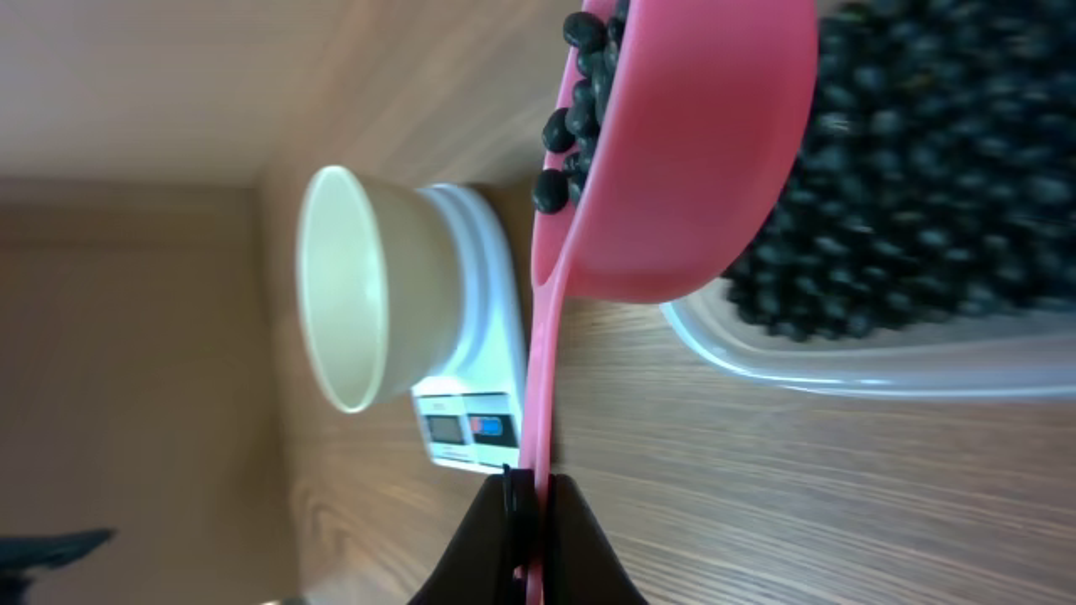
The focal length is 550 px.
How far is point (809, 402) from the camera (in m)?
0.22
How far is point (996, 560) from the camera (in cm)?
17.8
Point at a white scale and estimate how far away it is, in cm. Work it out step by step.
Position in the image: (468, 395)
Endpoints: (465, 468), (476, 193)
Size in the image = sqrt((476 - 465)**2 + (468 - 193)**2) = 275 px
True size ~ 21.2 cm
Distance from the camera = focal length * true size / size in the image = 550 * 21.2 / 275 = 42.4 cm
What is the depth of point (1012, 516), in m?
0.17
